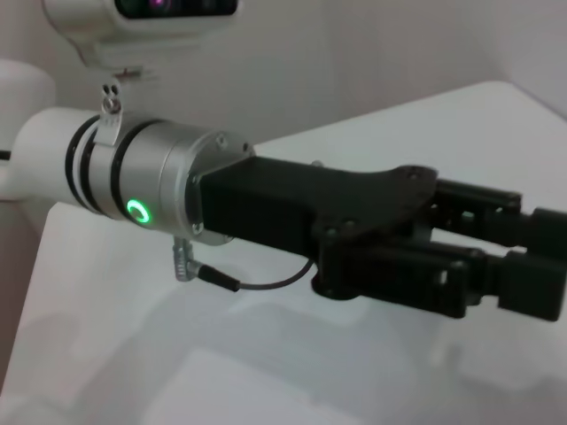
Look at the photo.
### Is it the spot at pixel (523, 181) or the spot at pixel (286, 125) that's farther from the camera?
The spot at pixel (286, 125).

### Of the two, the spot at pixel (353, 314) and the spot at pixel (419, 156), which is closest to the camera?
The spot at pixel (353, 314).

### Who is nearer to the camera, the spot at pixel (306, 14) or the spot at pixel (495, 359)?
The spot at pixel (495, 359).

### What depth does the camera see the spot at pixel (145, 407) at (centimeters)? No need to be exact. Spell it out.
Thirty-nine centimetres.

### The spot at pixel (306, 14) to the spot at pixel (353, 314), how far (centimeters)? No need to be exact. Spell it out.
One hundred seven centimetres.

